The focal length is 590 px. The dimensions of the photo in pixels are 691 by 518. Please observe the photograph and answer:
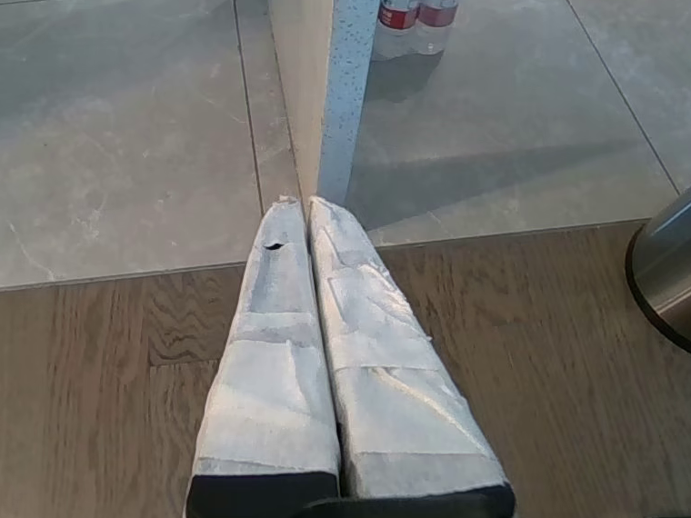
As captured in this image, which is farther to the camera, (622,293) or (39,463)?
(622,293)

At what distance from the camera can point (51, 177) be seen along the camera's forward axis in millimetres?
855

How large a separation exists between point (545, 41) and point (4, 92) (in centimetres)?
95.6

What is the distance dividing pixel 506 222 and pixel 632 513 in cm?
39.5

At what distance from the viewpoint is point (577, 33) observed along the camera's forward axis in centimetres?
112.8

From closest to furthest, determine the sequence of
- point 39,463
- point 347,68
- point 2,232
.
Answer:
point 347,68, point 39,463, point 2,232

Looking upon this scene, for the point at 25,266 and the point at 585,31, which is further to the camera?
the point at 585,31

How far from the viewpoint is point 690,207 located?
2.537ft

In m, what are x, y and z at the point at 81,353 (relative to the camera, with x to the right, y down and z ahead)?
(-0.344, 0.125, 0.729)

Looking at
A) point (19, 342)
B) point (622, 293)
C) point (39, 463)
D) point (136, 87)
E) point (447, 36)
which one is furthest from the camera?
point (447, 36)

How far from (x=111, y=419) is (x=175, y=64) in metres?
0.617

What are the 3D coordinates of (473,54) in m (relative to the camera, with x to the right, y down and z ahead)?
(0.218, -0.359, 1.075)

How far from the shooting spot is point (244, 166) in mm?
905

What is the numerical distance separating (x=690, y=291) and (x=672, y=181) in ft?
0.869

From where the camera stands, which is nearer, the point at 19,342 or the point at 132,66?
the point at 19,342

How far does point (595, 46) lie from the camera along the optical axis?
3.648 ft

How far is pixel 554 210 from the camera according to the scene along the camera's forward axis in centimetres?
92.5

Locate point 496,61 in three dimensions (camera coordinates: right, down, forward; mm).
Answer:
(256, -344, 1073)

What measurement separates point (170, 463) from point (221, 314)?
7.82 inches

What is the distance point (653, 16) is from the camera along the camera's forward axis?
116.6 cm

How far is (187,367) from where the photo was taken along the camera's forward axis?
739 millimetres

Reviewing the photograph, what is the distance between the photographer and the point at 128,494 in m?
0.659

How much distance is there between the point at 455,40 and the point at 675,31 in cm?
39.4
